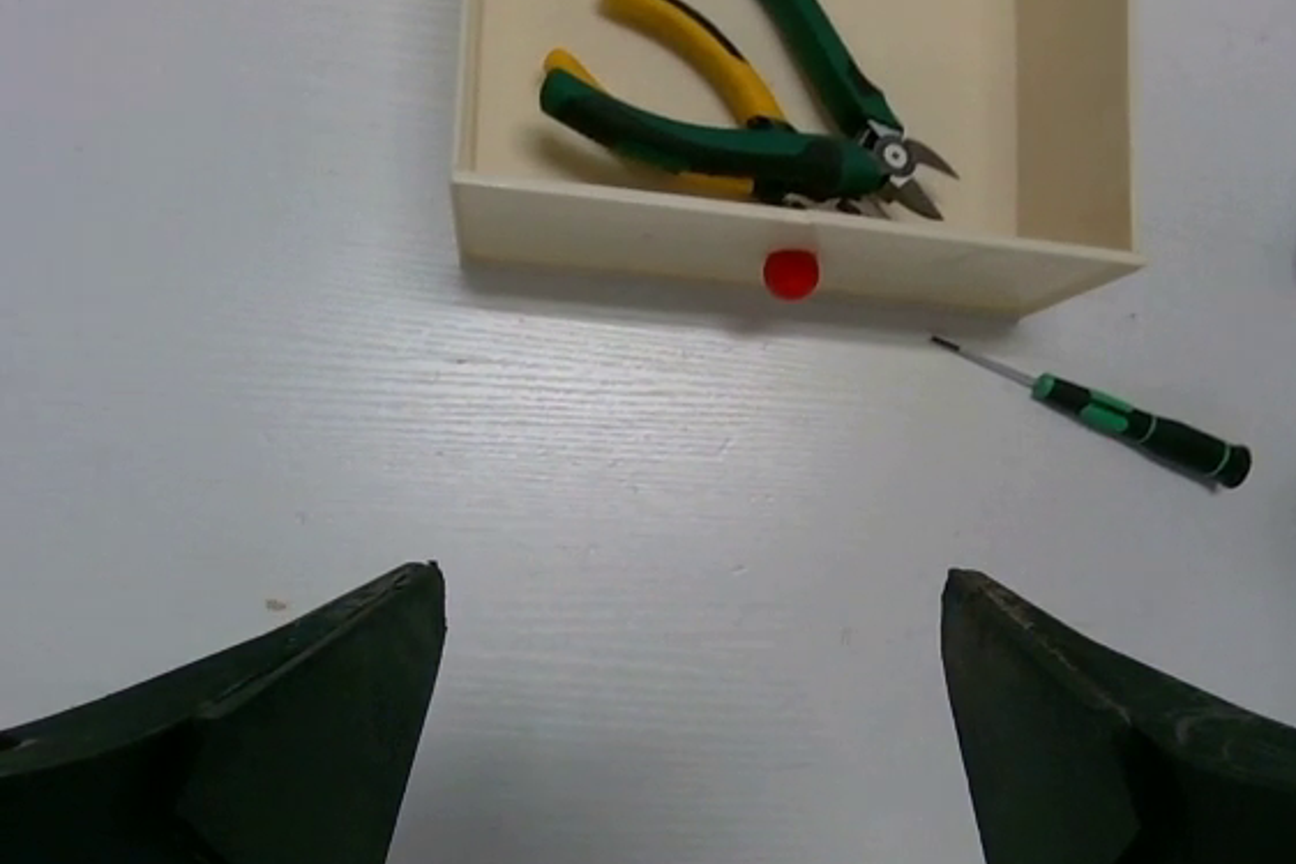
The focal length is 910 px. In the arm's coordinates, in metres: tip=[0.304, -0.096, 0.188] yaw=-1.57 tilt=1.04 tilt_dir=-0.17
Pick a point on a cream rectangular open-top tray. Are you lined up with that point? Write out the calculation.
Cream rectangular open-top tray: pixel (992, 31)
Where the gripper would land if lowered straight down: (568, 597)
Error right in the image ≈ 0.167 m
Error up in the image ≈ 0.236 m
Image right, in the arm's axes = (cos(yaw), sin(yaw)) = (cos(-1.57), sin(-1.57)) = (0.001, -1.000)
Image up, in the arm's axes = (-sin(yaw), cos(yaw)) = (1.000, 0.001)
Move = error right * image right + error up * image up = 0.167 * (0.001, -1.000) + 0.236 * (1.000, 0.001) = (0.236, -0.167) m
Target = tip + move = (0.304, -0.096) + (0.236, -0.167) = (0.540, -0.263) m
Length of the move = sqrt(0.236^2 + (-0.167)^2) = 0.289 m
Lined up (within 0.02 m)? 0.289 >= 0.02, so no
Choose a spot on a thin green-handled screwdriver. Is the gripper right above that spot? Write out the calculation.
Thin green-handled screwdriver: pixel (1216, 461)
Where the gripper would land if lowered straight down: (568, 597)
Error right in the image ≈ 0.261 m
Error up in the image ≈ 0.058 m
Image right, in the arm's axes = (cos(yaw), sin(yaw)) = (cos(-1.57), sin(-1.57)) = (0.001, -1.000)
Image up, in the arm's axes = (-sin(yaw), cos(yaw)) = (1.000, 0.001)
Move = error right * image right + error up * image up = 0.261 * (0.001, -1.000) + 0.058 * (1.000, 0.001) = (0.058, -0.261) m
Target = tip + move = (0.304, -0.096) + (0.058, -0.261) = (0.362, -0.357) m
Length of the move = sqrt(0.058^2 + (-0.261)^2) = 0.267 m
Lined up (within 0.02 m)? 0.267 >= 0.02, so no
